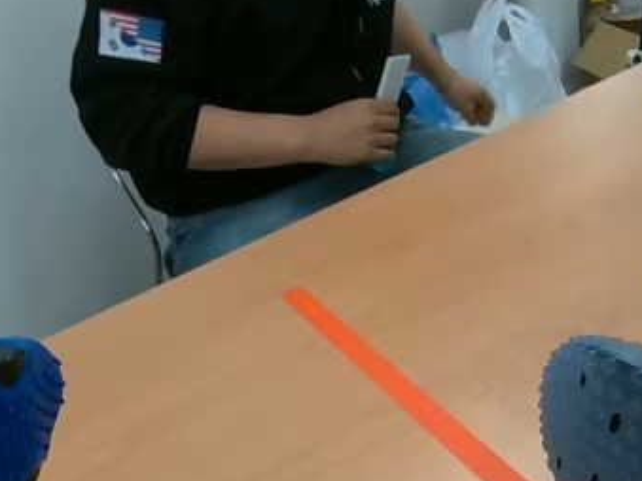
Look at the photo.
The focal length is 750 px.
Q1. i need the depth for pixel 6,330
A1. Roughly 1.02 metres

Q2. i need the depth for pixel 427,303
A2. Roughly 0.57 metres

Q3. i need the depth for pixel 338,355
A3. Roughly 0.54 metres

